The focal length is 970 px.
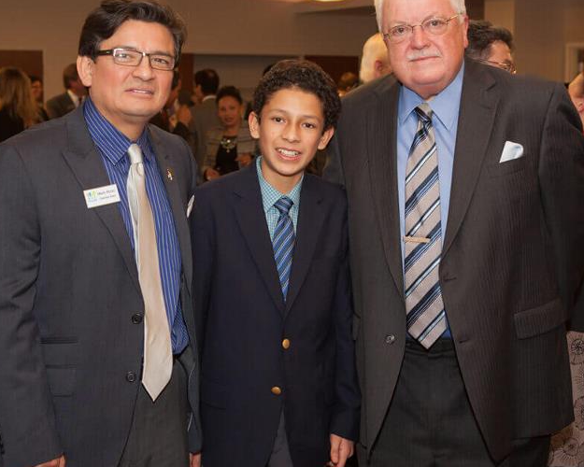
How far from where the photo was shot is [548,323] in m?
2.37

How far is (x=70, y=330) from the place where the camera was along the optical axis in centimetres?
212

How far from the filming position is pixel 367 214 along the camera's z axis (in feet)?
7.90

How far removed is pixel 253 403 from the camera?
2.38 meters

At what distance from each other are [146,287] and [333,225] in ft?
1.70

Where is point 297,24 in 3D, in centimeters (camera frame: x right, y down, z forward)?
(10, -382, 1764)

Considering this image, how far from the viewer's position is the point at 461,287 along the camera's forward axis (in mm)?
2261

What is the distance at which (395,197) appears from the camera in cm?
235

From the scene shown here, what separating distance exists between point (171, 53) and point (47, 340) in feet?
2.36

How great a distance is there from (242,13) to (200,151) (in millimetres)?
9433

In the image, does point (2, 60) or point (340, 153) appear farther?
point (2, 60)

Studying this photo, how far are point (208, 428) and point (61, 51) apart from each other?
13977 millimetres

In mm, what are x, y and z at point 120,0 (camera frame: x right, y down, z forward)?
(-401, -544, 2242)

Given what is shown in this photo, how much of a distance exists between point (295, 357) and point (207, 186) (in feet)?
1.59

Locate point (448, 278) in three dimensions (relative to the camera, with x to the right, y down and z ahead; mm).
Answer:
(365, 105, 2262)

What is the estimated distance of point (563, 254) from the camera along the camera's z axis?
2438 millimetres

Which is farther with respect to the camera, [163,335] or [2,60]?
[2,60]

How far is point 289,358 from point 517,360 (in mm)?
555

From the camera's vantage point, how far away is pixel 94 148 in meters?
2.19

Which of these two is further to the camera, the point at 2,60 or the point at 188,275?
the point at 2,60

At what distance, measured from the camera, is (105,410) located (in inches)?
84.9
